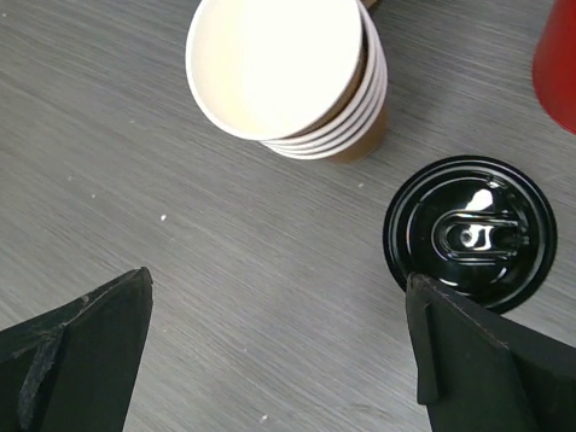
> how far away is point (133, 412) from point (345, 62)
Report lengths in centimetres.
The distance is about 34.3 cm.
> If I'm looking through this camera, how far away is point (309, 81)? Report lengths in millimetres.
226 mm or so.
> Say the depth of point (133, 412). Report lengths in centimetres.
Estimated at 40.1 cm.
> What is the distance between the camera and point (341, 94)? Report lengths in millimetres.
Approximately 212 mm.
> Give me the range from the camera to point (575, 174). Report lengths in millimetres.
Its depth is about 311 mm.
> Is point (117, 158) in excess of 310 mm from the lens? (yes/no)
Yes
